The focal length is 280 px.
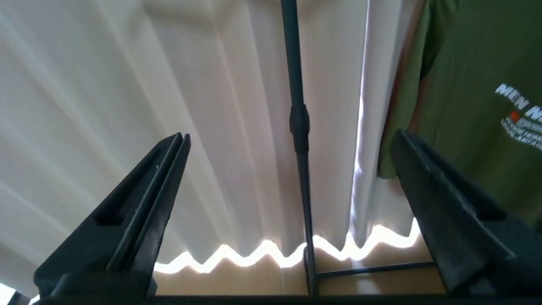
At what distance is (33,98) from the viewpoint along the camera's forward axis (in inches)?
23.33

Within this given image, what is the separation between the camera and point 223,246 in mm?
1203

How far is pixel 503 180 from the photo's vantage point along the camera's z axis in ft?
1.816

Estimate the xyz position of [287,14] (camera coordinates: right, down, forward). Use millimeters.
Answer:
(24, -168, 337)

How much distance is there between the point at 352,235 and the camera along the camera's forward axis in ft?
3.540

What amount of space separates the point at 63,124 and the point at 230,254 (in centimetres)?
83.3

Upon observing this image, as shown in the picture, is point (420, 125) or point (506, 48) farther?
point (420, 125)

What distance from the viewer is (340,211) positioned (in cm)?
96.3

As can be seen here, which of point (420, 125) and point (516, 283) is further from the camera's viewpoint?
point (420, 125)

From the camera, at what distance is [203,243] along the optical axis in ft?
3.716

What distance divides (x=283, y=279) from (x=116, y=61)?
0.977m

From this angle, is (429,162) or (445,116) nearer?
(429,162)

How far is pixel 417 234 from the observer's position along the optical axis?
3.601 feet

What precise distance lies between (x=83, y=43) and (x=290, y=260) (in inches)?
40.21

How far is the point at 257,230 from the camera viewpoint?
1102 mm

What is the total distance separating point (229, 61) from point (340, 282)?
90.5 cm

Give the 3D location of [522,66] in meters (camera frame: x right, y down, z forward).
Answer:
(0.394, -0.132, 0.422)

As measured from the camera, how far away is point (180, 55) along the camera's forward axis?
1.785ft

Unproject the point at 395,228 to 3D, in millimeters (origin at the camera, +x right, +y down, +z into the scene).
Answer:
(502, 301, 1078)

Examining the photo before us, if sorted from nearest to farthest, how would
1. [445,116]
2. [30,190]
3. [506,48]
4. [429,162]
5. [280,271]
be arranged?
1. [429,162]
2. [506,48]
3. [445,116]
4. [30,190]
5. [280,271]

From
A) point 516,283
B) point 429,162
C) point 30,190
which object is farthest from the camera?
point 30,190

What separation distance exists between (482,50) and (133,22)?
608 mm

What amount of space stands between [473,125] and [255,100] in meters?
0.449
